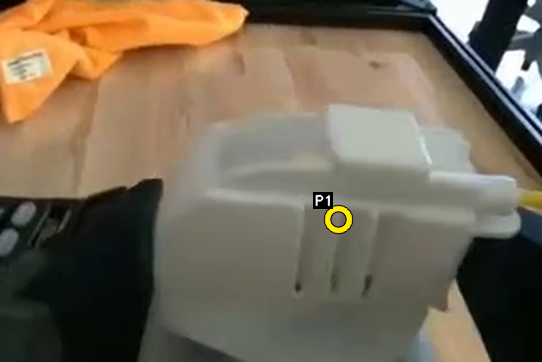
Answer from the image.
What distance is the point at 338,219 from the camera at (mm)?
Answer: 77
